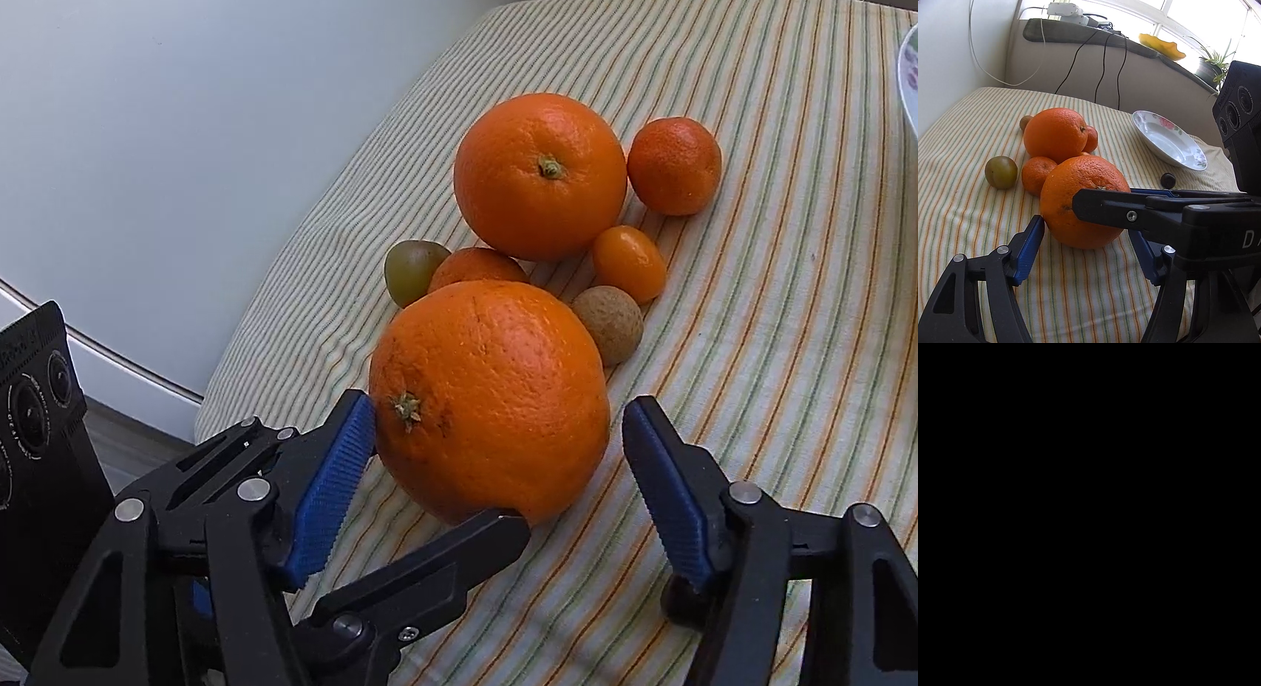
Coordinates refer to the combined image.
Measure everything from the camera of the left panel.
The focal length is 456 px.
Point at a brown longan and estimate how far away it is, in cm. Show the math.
Position in the image: (609, 323)
Endpoints: (594, 287), (631, 355)
Size in the image = √((631 - 594)² + (355 - 287)²) = 77 px
Physical size ≈ 2.4 cm
Depth = focal length × physical size / size in the image = 456 × 2.4 / 77 = 14.2 cm
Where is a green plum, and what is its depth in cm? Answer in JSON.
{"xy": [414, 272], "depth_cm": 18.5}
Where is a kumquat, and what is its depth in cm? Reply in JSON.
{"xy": [628, 261], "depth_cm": 14.2}
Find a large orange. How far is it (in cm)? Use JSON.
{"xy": [492, 392], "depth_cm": 10.0}
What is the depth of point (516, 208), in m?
0.138
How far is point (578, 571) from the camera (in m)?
0.111
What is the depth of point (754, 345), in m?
0.122
